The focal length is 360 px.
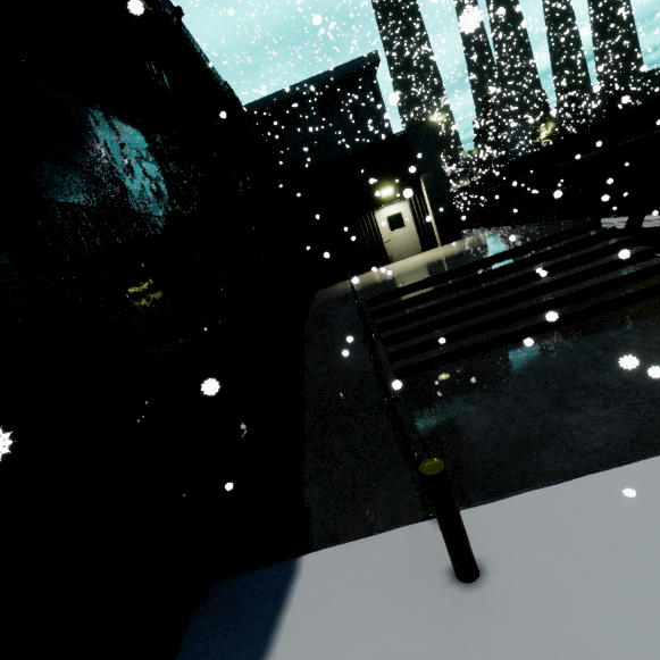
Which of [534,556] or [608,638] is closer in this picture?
[608,638]

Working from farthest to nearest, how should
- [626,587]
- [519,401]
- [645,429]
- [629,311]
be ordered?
1. [629,311]
2. [519,401]
3. [645,429]
4. [626,587]

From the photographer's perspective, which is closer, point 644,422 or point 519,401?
point 644,422

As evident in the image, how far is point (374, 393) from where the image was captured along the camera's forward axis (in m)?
6.47

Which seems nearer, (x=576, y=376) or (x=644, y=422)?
(x=644, y=422)

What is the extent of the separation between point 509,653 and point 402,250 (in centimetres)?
1496

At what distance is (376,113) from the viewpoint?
95.4ft

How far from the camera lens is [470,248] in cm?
1242

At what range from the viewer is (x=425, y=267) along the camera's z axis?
11872 millimetres

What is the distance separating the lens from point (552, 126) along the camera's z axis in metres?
69.6

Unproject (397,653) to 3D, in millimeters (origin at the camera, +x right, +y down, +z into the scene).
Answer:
(540, 2583, 2951)

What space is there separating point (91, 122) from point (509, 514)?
8.42 metres

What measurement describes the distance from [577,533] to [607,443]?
1.49 metres

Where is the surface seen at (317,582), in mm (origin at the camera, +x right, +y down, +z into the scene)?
(-124, 2617, 3822)

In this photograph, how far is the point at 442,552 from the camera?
365cm

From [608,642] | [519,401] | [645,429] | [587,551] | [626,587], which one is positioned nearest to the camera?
[608,642]

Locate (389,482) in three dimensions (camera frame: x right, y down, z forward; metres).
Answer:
(0.78, 1.98, 4.79)

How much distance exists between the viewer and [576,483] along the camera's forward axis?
3.87 metres

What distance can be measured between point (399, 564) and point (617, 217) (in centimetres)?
1866

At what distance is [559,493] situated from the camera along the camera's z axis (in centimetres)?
381

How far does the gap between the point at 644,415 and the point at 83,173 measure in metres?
8.45

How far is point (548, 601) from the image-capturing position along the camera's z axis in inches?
115

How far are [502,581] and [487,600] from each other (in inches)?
8.6
